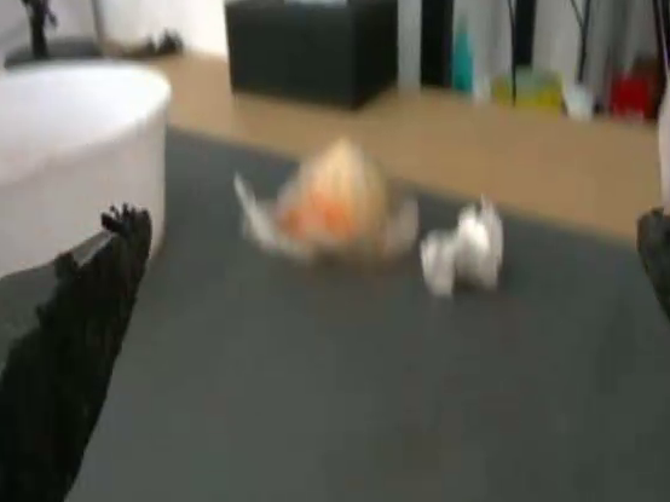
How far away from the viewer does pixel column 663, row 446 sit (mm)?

314

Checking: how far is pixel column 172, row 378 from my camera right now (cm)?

36.2

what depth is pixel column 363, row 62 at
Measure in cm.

73.7

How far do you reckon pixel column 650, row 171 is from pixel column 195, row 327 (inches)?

17.0

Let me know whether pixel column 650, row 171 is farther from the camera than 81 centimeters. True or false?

False

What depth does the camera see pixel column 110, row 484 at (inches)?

12.1

